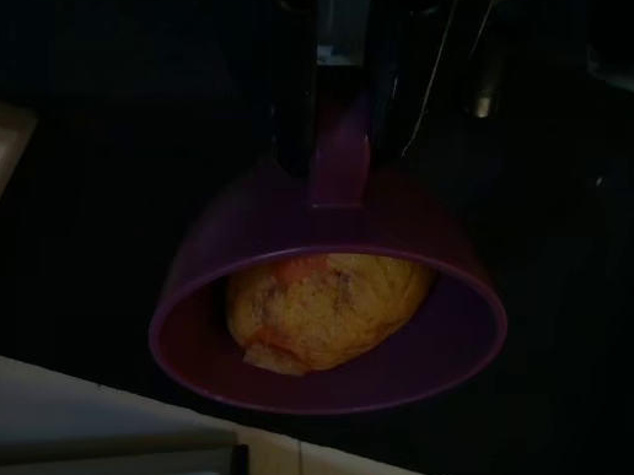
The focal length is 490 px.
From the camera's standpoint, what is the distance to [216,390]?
15.8 cm

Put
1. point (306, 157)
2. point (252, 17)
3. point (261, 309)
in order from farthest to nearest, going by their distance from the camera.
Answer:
1. point (261, 309)
2. point (306, 157)
3. point (252, 17)

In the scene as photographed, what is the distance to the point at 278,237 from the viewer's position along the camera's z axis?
0.297 feet

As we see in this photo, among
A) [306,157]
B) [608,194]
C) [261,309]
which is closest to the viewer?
[306,157]

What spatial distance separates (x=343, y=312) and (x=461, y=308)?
0.04 meters

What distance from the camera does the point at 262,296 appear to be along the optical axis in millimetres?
137

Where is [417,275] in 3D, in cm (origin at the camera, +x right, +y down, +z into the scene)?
(2.7, 1.0, 13.6)

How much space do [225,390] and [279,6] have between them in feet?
0.43

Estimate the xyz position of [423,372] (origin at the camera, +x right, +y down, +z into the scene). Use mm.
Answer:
(33, 43, 157)

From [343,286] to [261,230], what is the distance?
0.04 m

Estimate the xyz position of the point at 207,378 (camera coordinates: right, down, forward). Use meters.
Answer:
(-0.035, 0.046, 0.157)

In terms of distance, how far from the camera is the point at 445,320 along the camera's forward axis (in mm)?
154

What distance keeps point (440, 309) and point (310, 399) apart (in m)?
0.05

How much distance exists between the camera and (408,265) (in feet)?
0.44

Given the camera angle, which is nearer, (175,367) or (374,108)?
(374,108)

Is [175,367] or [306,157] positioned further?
[175,367]

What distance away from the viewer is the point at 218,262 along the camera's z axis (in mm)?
98

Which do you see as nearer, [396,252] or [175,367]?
[396,252]

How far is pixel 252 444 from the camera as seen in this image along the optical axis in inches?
30.09

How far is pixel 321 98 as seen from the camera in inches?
3.35

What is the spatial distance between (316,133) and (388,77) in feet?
0.05

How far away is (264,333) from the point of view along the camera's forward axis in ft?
0.46

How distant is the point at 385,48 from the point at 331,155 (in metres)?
0.02
